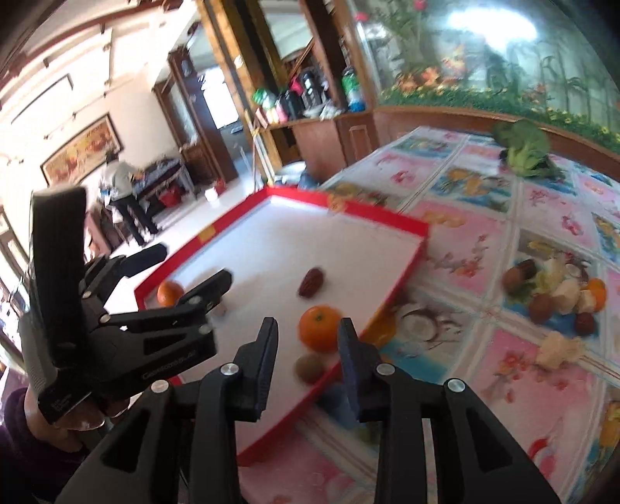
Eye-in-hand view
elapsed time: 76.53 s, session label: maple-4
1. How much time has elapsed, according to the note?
The elapsed time is 76.53 s.
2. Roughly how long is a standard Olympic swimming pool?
A standard Olympic swimming pool is 50 metres long.
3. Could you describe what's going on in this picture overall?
Black grippers reach over a table with a colourful patterned cover, where a white board or shallow tray with a red border holds an orange and some brown items. More small items and something leafy and green lie on the table to the right. In the background there is a bright room with wooden beams, a framed picture on the wall and a person standing.
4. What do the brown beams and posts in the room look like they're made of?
Wood
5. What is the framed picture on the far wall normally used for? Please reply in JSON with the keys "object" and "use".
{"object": "framed picture", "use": "decorating a wall"}
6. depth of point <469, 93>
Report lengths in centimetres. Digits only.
76.1
